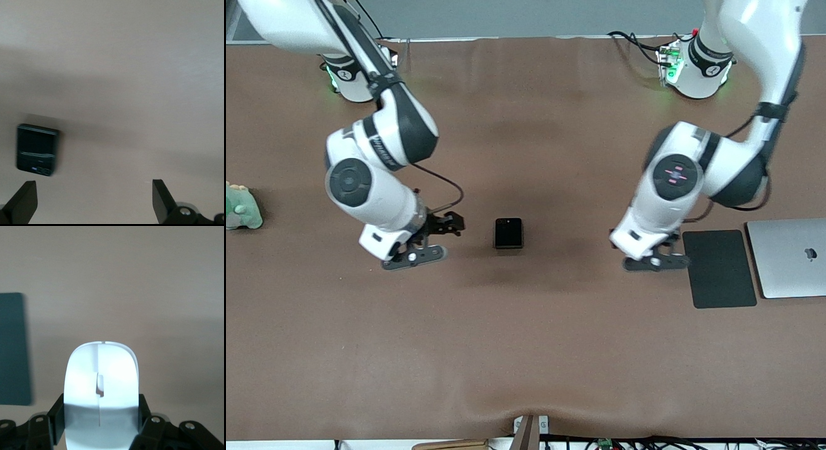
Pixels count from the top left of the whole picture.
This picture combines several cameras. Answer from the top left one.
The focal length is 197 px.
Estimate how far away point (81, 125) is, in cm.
33.1
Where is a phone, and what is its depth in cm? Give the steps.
Pixel: (36, 149)
Opposite edges: (33, 172), (39, 126)
Size in the image = sqrt((39 - 33)**2 + (172 - 126)**2) = 46 px
Actual size ~ 8.4 cm
Distance = focal length * actual size / size in the image = 197 * 8.4 / 46 = 36.0 cm
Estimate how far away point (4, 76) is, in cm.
33.5
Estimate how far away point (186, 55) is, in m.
0.287
